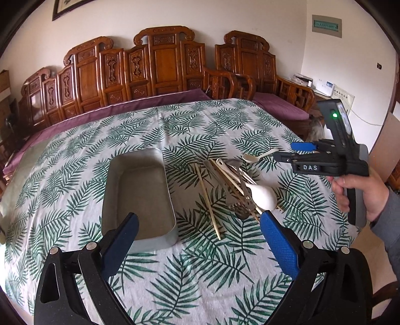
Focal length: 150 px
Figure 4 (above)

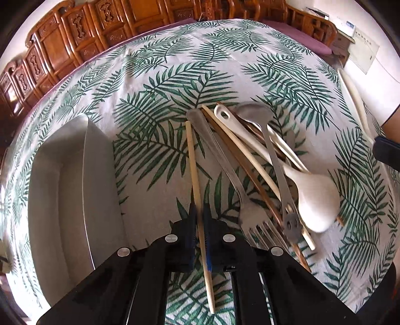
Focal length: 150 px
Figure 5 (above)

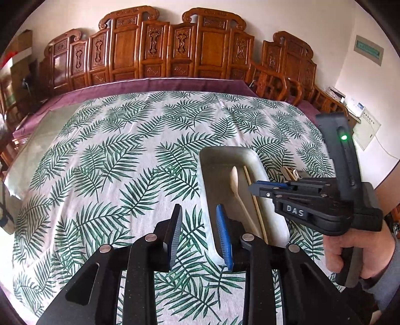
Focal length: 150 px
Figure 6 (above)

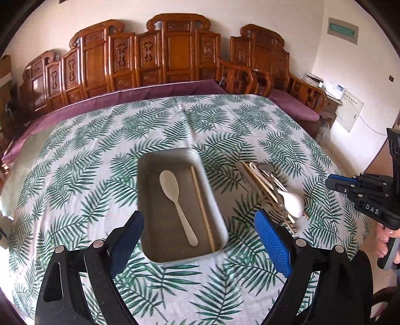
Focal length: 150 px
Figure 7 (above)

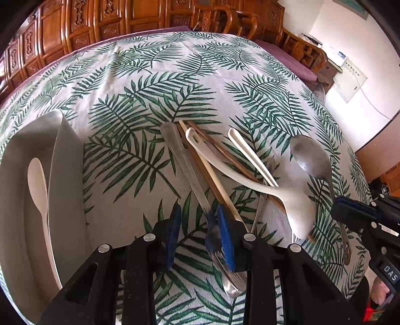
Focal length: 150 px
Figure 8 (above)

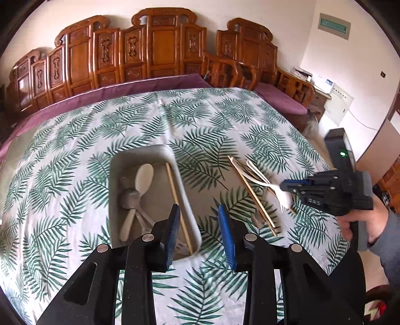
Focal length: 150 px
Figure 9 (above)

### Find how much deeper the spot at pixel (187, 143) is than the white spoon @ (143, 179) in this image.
0.102 m

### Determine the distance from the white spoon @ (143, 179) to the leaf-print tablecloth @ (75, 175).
0.188 m

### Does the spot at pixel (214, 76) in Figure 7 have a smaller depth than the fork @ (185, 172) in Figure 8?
no

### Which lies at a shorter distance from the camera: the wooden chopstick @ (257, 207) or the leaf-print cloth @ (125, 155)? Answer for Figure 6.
the wooden chopstick

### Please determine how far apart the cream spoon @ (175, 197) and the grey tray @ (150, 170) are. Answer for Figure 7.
0.082 m

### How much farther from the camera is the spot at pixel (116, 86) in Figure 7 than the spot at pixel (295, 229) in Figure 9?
0.728 m

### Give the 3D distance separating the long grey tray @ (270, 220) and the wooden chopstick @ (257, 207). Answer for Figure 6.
0.037 m

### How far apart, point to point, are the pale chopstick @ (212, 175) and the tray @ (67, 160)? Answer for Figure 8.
0.137 m

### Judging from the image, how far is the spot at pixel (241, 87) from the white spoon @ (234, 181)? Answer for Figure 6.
0.986 m

